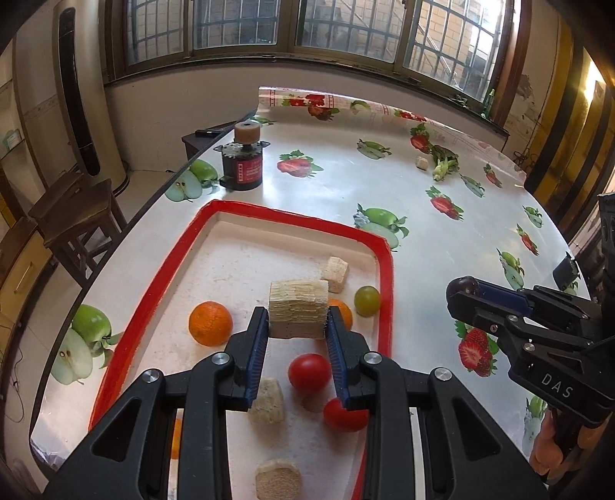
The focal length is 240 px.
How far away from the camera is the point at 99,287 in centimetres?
17.5

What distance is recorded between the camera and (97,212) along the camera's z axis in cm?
66.3

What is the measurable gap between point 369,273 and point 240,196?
19.5cm

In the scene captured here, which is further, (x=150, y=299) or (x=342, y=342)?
(x=150, y=299)

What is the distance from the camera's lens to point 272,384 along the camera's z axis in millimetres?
145

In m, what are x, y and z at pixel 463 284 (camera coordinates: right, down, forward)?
(0.115, 0.022, 0.132)

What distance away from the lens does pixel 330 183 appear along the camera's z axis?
1.135 feet

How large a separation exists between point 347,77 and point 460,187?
0.946m

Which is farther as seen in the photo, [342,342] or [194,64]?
[194,64]

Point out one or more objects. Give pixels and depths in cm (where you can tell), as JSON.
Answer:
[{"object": "wooden stool", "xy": [73, 215]}, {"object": "green grape", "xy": [367, 301], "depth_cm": 19.8}, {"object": "red-rimmed tray", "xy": [386, 277], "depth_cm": 21.7}, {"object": "beige layered chunk", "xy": [298, 309], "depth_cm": 10.5}, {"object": "green vegetable", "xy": [444, 164], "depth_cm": 41.1}, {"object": "fruit-print table", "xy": [423, 239], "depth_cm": 28.8}]

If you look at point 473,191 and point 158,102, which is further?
point 158,102

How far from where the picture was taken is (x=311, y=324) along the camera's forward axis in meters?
0.107

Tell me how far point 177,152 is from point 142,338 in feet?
5.642

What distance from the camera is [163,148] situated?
1.465 metres

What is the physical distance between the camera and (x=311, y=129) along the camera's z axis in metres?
0.484

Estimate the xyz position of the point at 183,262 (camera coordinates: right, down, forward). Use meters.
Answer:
(-0.113, 0.010, 0.221)

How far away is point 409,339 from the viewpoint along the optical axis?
7.81 inches

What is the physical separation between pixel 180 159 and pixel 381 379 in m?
1.874
